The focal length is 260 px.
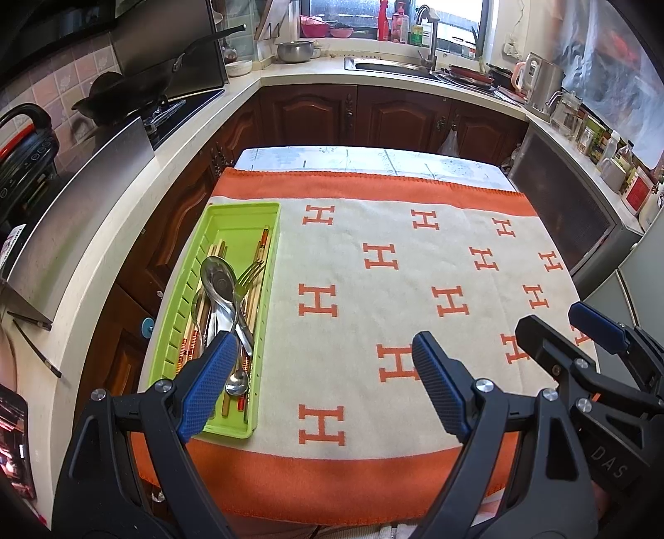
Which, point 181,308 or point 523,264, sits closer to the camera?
point 181,308

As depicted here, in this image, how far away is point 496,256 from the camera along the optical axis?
356 mm

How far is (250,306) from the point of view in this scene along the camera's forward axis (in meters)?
0.297

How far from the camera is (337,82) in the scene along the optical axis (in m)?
0.735

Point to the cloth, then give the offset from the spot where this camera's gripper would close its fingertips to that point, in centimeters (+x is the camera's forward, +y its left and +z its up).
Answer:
[373,270], offset (20.9, -6.5, 2.3)

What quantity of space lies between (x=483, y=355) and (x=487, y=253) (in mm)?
179

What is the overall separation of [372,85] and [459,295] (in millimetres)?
791

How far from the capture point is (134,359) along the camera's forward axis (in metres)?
0.307

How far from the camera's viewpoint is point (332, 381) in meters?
0.252

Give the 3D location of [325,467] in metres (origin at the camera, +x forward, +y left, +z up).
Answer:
(0.192, 0.000, -0.205)

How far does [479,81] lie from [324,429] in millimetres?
1308

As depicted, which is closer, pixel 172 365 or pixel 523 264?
pixel 172 365

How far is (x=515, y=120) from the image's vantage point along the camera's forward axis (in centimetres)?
72.2

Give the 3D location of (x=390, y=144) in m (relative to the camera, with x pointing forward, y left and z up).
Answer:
(0.925, -0.260, 0.468)

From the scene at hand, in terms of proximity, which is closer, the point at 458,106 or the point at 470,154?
the point at 458,106

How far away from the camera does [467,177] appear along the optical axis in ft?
1.646

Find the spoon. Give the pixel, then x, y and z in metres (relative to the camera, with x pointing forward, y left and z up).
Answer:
(218, 275), at (0.283, 0.126, -0.017)

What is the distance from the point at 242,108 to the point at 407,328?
760 mm

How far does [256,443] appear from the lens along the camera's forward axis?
20.6cm
